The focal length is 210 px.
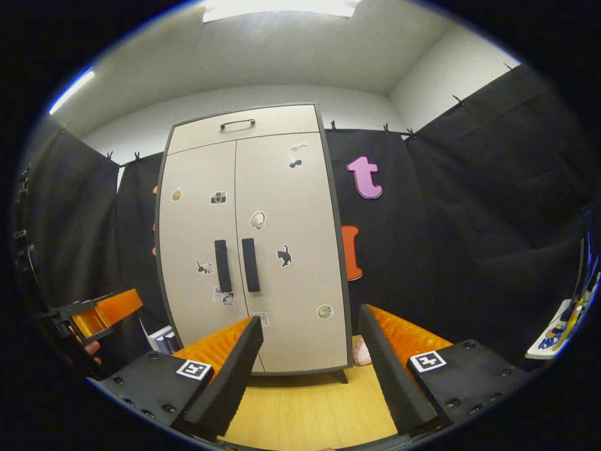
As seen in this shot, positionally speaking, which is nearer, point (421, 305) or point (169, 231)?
point (169, 231)

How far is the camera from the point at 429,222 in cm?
103.5

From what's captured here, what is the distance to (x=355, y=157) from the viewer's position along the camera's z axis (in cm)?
107.1

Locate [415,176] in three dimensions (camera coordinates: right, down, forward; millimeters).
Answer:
(713, -353, 1072)

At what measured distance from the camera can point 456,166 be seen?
0.857 meters

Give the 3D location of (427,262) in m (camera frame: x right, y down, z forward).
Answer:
(0.746, 0.240, 0.989)

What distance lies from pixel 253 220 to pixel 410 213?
911mm

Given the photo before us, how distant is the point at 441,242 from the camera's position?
961mm

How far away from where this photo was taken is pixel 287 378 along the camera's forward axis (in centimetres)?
56.5

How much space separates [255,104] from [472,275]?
7.801 ft

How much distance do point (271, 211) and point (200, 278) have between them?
29.3 cm

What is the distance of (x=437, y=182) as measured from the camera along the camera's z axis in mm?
983

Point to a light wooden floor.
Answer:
[310, 407]

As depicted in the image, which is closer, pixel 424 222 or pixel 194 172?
pixel 194 172

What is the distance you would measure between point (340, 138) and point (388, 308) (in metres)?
1.159

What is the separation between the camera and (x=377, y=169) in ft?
3.485

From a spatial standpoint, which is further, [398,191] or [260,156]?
[398,191]

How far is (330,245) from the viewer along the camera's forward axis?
515 millimetres
